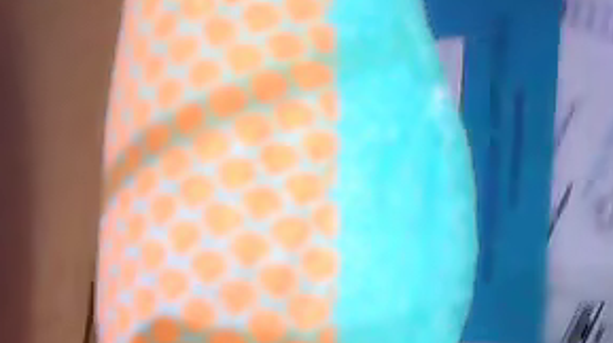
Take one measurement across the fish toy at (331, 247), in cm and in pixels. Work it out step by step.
Real size ≈ 4.2 cm
Edges: (100, 247), (474, 247)
Apparent size = 474 - 100 = 374 px
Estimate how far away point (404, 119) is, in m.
0.100
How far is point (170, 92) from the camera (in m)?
0.102
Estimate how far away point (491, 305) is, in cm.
20.4
